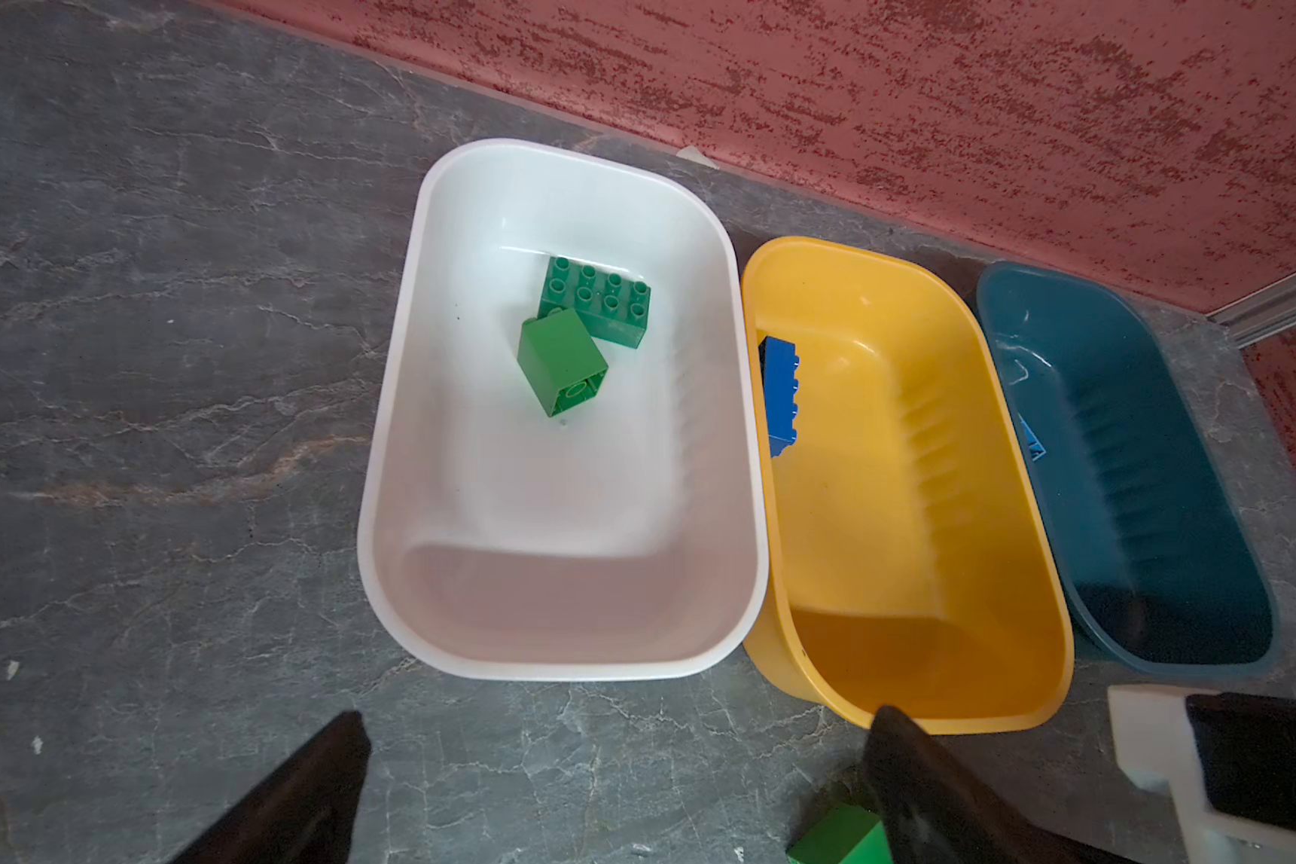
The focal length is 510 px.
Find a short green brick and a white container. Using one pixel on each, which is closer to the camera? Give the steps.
Short green brick: pixel (609, 299), depth ≈ 29.6 cm
White container: pixel (564, 544), depth ≈ 26.2 cm
Compare the depths: 26.2 < 29.6
Closer to the camera: white container
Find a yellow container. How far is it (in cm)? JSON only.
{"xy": [916, 613], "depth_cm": 30.2}
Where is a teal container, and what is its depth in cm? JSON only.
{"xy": [1166, 591], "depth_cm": 33.3}
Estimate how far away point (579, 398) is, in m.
0.289
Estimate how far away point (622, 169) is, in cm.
28.0
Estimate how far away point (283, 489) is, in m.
0.241
